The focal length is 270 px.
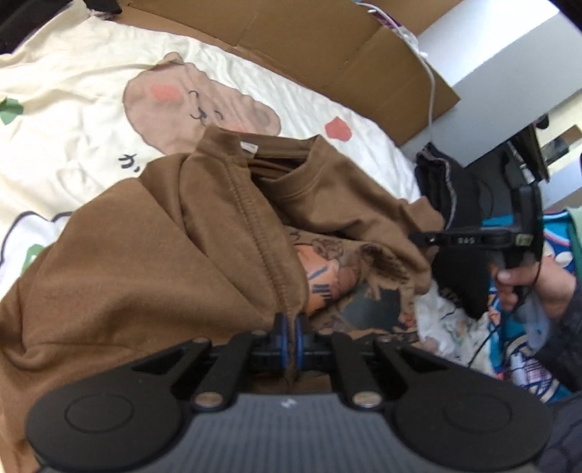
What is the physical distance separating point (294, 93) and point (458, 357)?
0.558 metres

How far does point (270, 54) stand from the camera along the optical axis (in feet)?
1.441

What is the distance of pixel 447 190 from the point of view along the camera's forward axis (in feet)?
1.348

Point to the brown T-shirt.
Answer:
(152, 254)

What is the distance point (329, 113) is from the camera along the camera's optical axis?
44.6cm

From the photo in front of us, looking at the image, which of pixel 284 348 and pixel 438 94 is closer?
pixel 284 348

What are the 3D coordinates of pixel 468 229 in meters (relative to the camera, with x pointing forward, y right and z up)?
(0.284, 0.228, 0.034)

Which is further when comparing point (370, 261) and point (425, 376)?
point (370, 261)

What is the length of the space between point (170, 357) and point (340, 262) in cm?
14.6

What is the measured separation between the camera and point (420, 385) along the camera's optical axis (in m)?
0.062

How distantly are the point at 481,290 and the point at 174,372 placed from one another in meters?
0.562

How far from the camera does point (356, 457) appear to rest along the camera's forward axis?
0.040 metres

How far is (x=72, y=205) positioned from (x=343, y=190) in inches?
10.23

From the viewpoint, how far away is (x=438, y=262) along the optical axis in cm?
39.6

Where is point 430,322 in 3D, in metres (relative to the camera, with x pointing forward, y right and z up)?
(0.366, 0.221, -0.103)

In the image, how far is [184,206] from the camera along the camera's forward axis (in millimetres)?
170

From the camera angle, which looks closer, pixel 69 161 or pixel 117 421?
pixel 117 421

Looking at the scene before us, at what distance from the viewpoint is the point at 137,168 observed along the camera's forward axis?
0.680ft
